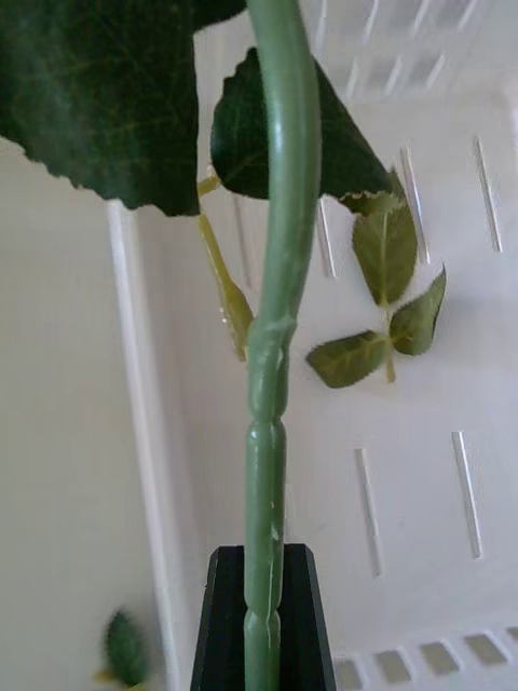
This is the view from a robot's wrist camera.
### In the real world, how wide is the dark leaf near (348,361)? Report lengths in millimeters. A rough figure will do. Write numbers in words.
twenty-five millimetres

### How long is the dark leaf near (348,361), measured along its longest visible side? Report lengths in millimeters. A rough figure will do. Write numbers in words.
forty-two millimetres

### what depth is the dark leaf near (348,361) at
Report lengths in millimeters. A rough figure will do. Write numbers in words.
two hundred thirty-nine millimetres

